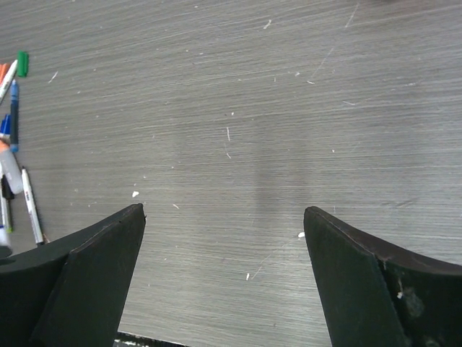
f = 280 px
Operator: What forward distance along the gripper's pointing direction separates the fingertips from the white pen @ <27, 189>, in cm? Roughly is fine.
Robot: Approx. 19 cm
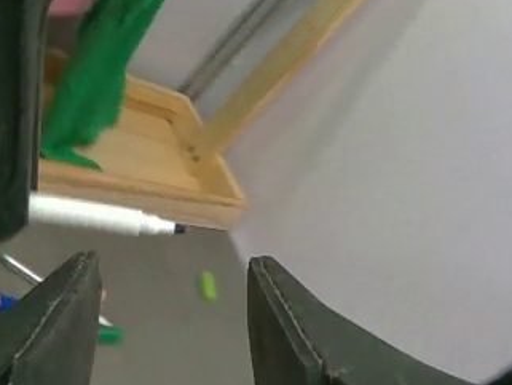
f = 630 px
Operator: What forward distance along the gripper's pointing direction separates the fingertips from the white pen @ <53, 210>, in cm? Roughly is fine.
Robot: Approx. 5 cm
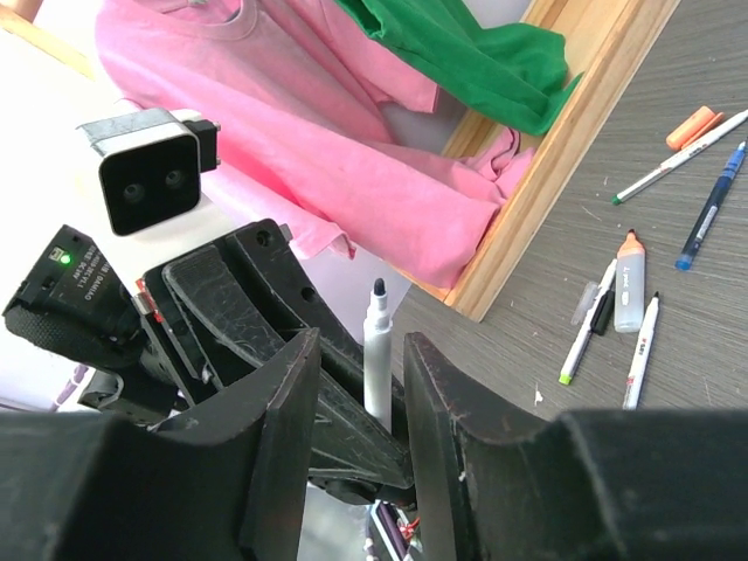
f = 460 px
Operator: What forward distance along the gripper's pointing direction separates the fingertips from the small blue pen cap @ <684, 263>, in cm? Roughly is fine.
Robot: Approx. 17 cm
